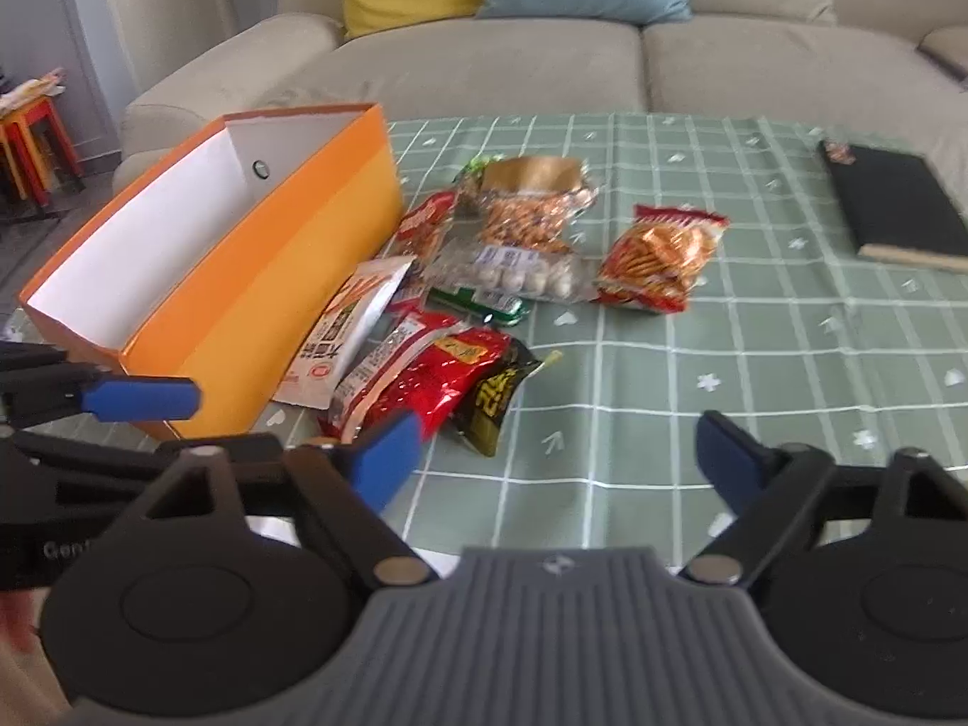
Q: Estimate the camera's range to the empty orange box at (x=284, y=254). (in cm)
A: 32.8 cm
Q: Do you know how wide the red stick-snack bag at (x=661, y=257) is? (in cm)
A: 6.1 cm
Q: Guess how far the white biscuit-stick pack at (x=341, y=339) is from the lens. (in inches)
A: 13.2 in
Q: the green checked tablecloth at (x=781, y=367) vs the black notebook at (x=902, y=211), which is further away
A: The black notebook
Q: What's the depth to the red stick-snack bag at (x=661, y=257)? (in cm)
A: 34.4 cm
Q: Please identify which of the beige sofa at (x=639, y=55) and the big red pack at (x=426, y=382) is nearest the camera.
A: The big red pack
